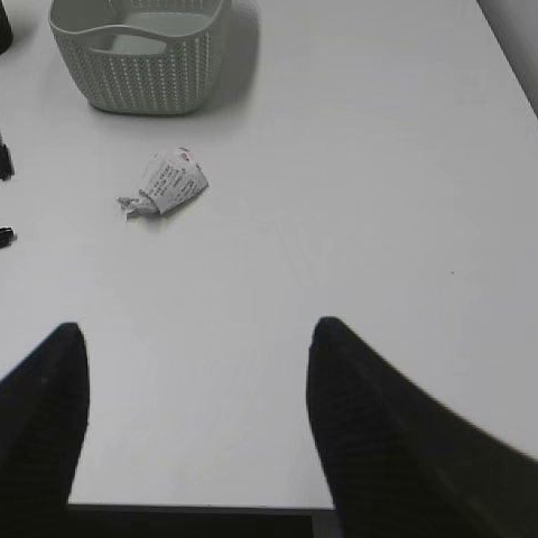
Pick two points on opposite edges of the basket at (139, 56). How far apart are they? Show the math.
Physical size: about 13.8 cm
Opposite edges: (63, 57), (222, 57)
Apparent size = 222 - 63 = 159 px
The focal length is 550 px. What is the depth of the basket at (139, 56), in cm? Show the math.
Depth = focal length * physical size / apparent size = 550 * 13.8 / 159 = 47.7 cm
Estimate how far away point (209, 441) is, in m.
0.328
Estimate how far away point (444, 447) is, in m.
0.074
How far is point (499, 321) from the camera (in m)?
0.366
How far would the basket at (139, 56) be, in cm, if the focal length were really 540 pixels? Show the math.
Depth = focal length * physical size / apparent size = 540 * 13.8 / 159 = 46.9 cm
